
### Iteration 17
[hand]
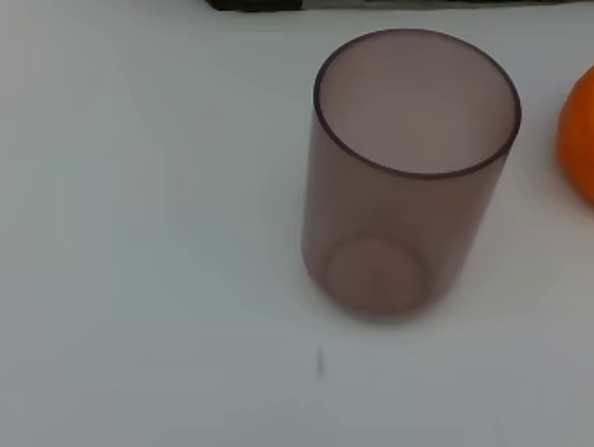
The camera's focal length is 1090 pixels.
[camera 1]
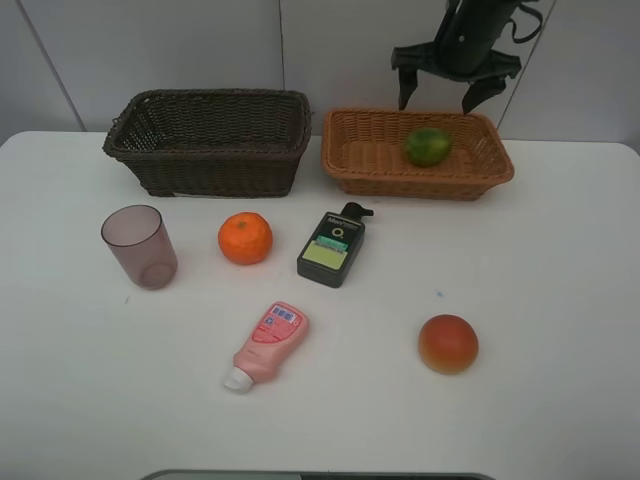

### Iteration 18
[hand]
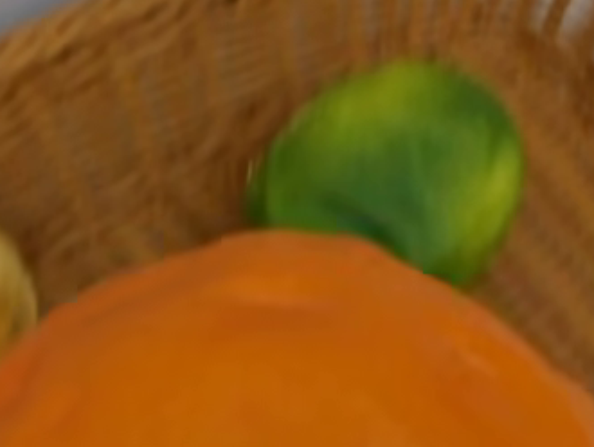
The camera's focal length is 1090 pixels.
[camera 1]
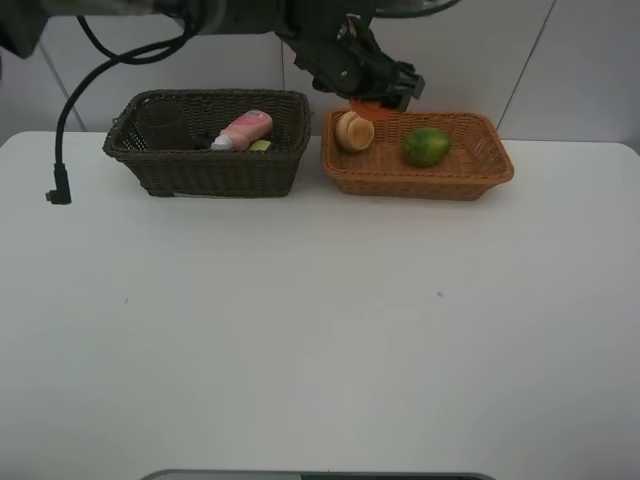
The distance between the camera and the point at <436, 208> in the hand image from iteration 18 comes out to 0.24 m.
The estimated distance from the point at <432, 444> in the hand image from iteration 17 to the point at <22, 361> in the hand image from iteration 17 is 0.16 m.
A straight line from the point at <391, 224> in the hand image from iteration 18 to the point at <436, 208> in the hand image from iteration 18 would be 0.01 m long.
